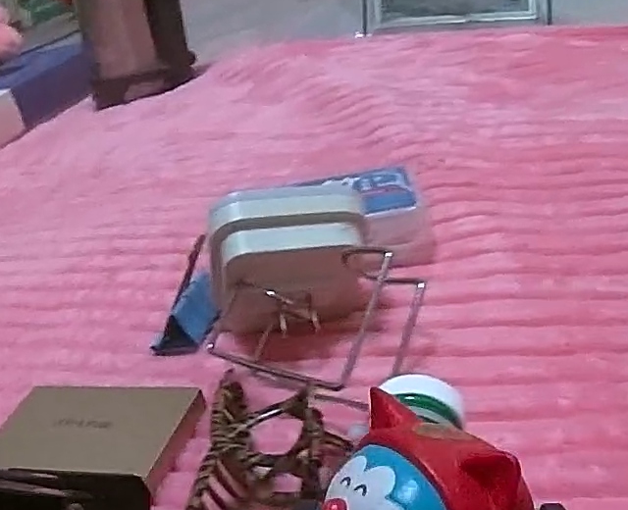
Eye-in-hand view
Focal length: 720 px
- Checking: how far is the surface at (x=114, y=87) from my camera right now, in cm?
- It's roughly 78.2 cm from the lens.
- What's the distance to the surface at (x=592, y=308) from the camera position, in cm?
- It's about 26.8 cm away.
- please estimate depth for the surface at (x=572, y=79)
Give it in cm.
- I'd say 52.2 cm.
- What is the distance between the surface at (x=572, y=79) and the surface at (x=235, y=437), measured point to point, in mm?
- Approximately 406 mm.
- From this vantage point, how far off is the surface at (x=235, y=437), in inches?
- Roughly 9.5 in.
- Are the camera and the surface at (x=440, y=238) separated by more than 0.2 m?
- Yes.
